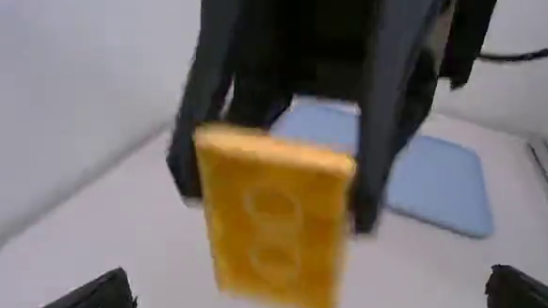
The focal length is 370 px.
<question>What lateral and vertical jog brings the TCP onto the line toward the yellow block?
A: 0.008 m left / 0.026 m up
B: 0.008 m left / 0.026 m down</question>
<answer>A: 0.008 m left / 0.026 m up</answer>
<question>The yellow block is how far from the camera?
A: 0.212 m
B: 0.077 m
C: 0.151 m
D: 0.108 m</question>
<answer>B: 0.077 m</answer>
